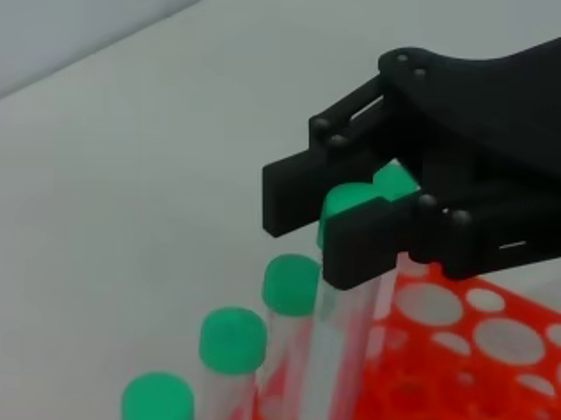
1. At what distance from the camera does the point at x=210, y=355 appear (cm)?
33.1 cm
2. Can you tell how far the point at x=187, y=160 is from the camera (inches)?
24.9 in
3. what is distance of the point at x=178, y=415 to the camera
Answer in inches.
11.9 in
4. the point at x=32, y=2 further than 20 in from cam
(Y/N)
Y
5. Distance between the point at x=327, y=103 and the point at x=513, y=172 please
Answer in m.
0.408 m
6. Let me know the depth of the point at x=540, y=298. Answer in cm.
55.9 cm
